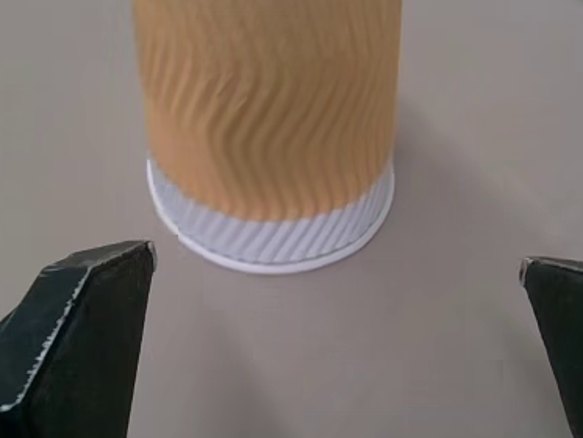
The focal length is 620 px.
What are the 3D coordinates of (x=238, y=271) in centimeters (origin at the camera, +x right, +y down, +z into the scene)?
(-1.4, 1.4, 16.5)

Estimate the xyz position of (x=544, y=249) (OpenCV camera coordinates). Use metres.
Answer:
(0.070, 0.008, 0.169)

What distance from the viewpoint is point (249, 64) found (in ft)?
0.40

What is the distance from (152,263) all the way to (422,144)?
10.7 cm

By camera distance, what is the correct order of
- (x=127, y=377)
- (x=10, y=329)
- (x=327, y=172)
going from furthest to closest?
(x=327, y=172), (x=127, y=377), (x=10, y=329)

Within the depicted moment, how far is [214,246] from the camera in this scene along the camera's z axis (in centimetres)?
16.3

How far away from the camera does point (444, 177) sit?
7.17 inches

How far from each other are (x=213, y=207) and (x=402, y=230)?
0.174 feet

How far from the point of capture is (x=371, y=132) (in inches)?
5.79

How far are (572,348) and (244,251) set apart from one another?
0.297ft

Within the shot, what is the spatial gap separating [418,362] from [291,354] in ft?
0.10

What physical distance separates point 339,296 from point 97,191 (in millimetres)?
76

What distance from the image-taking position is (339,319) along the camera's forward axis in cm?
15.7

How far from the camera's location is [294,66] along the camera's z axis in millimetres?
123

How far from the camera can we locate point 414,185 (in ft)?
0.59

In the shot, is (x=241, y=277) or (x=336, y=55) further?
(x=241, y=277)

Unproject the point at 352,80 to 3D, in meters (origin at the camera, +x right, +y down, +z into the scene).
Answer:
(0.013, -0.029, 0.131)

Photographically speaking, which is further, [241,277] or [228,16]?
[241,277]

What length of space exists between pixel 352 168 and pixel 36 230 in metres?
0.09

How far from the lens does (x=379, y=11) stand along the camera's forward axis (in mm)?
126

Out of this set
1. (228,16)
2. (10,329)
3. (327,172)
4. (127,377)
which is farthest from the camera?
(327,172)

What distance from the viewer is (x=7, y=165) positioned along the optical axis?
184 mm

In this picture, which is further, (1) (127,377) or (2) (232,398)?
(2) (232,398)
